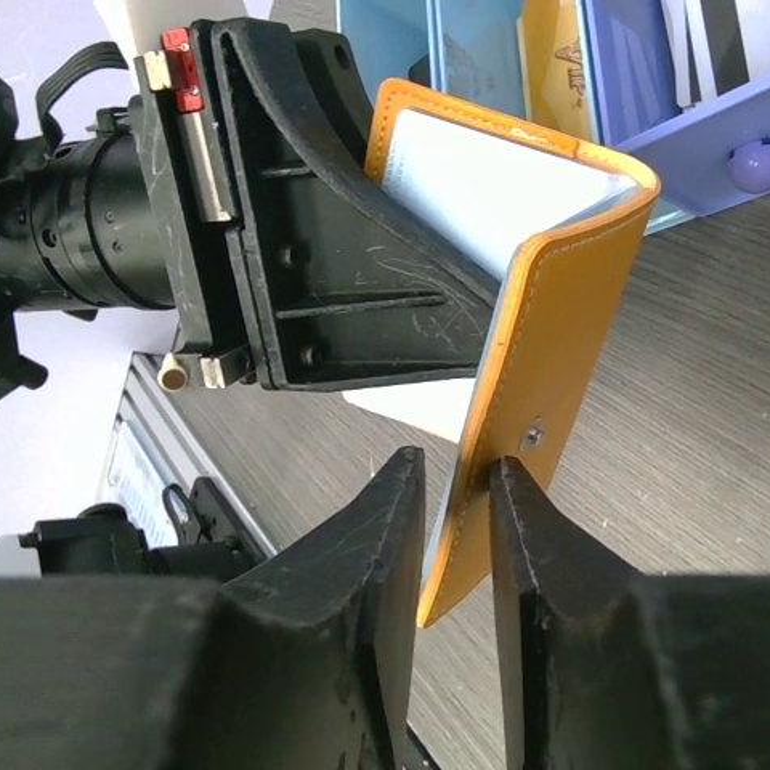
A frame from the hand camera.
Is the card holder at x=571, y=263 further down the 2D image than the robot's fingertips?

no

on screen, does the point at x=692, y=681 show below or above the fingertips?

below

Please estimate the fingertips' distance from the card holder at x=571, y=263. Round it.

2 inches

